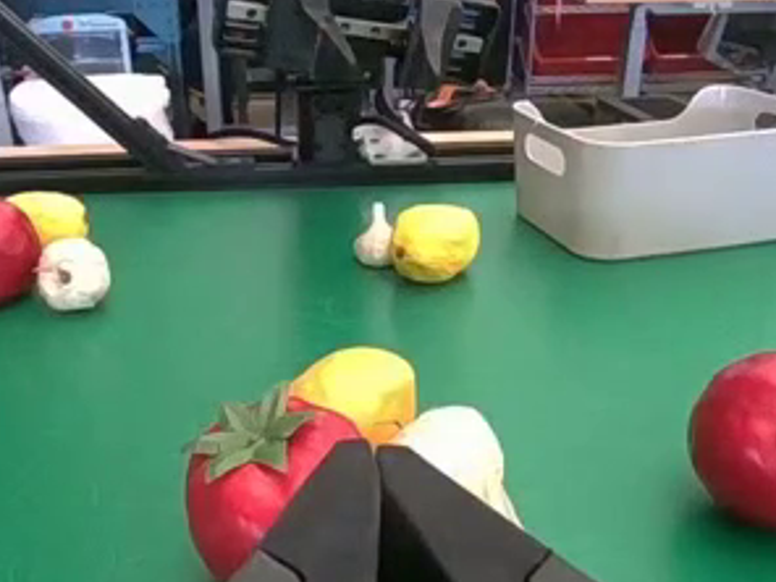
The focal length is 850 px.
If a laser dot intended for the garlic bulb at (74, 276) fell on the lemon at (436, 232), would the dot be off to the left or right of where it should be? right
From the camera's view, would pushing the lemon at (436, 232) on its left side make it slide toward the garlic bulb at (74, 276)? no
